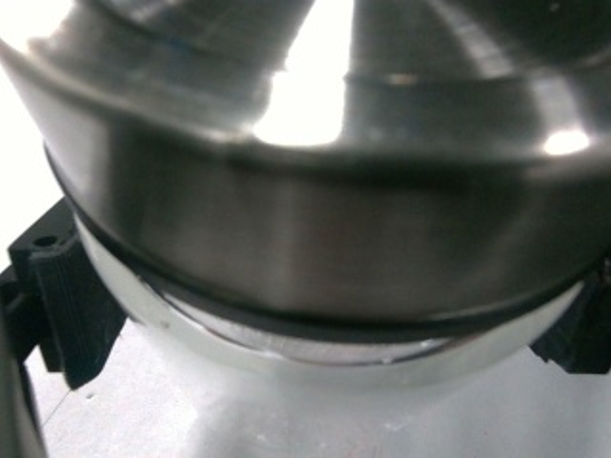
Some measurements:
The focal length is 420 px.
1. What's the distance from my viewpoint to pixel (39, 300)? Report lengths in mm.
75 mm
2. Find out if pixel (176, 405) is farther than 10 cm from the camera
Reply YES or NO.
YES
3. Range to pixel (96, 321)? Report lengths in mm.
82 mm
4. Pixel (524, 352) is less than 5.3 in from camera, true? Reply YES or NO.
NO
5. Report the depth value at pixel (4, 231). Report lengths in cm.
19.2 cm
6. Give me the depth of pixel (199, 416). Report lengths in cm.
15.6 cm
